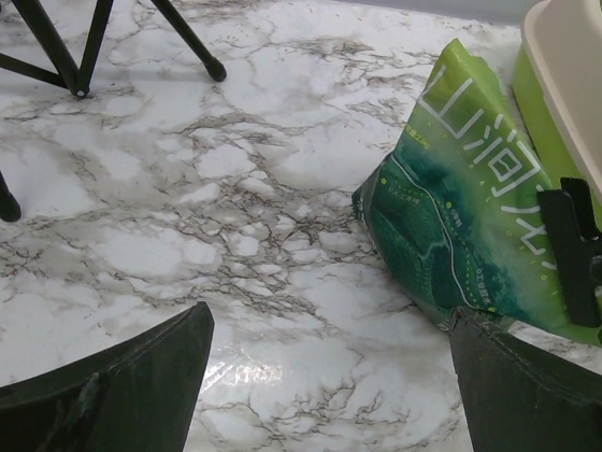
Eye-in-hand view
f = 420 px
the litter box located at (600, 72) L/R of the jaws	Right.
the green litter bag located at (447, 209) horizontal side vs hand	Right.
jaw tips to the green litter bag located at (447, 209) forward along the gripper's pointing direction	16 cm.
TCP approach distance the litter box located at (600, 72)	31 cm.
